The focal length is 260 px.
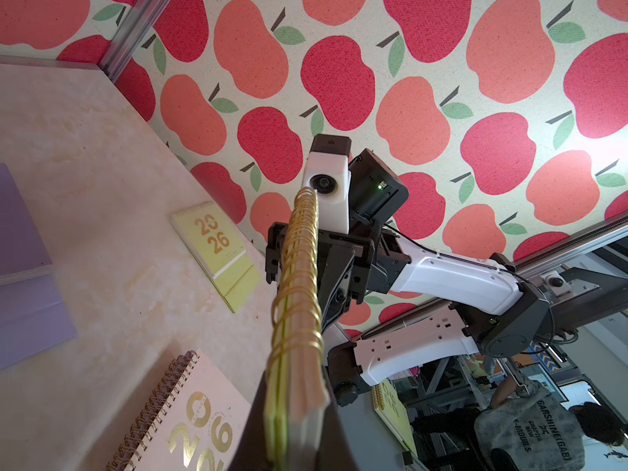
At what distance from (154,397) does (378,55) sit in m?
0.68

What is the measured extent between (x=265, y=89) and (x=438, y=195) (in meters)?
0.49

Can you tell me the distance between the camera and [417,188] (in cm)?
69.5

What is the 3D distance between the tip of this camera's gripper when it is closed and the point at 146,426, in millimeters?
275

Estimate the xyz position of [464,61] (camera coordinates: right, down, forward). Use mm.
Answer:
(304, -335, 571)

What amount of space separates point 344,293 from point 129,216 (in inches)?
14.99

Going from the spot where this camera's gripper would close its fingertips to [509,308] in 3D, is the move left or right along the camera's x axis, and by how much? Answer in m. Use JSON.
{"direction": "right", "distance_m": 0.283}

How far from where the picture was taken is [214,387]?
344 mm

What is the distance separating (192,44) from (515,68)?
2.247 feet

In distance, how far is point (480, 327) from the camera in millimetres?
435

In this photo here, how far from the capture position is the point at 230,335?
0.47m

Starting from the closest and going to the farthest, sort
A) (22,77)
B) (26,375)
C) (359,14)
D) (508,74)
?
(26,375) < (22,77) < (359,14) < (508,74)

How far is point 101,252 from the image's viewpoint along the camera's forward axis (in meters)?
0.34

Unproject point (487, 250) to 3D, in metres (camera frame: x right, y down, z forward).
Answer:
(0.465, 0.036, 0.777)

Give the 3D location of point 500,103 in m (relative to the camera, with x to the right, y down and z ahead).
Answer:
(0.392, -0.265, 0.606)

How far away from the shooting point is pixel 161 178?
51.4 cm

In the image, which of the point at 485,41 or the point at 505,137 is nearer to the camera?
the point at 485,41

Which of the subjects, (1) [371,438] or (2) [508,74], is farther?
(1) [371,438]

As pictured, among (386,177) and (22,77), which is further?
(22,77)

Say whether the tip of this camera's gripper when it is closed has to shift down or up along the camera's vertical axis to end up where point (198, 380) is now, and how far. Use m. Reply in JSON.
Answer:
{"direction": "down", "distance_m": 0.127}

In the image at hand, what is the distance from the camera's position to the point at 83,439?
237 millimetres

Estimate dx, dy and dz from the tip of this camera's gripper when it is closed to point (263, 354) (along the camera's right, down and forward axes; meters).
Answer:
(-0.092, 0.173, 0.427)

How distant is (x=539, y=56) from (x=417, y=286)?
1.792ft

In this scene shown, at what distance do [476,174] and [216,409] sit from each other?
2.326 feet

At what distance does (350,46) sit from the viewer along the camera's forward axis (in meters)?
0.56

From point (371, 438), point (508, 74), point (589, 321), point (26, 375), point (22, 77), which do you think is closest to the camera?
point (26, 375)

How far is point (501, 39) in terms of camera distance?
0.55m
